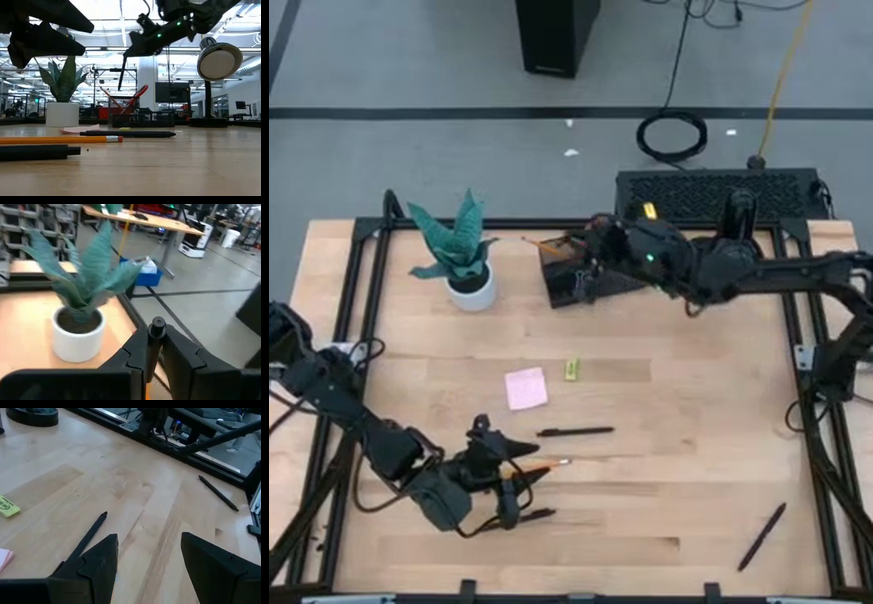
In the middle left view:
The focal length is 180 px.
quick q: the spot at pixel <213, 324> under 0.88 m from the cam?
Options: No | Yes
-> No
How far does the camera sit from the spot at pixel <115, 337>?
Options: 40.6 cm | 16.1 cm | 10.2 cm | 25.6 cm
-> 40.6 cm
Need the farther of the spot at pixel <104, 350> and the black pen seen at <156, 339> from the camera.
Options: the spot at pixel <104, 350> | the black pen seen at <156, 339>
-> the spot at pixel <104, 350>
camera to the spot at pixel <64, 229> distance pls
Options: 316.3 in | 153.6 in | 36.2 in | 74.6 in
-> 74.6 in
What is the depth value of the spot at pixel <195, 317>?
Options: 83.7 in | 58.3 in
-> 83.7 in
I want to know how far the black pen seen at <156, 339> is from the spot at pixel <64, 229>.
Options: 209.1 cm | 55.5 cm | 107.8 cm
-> 209.1 cm
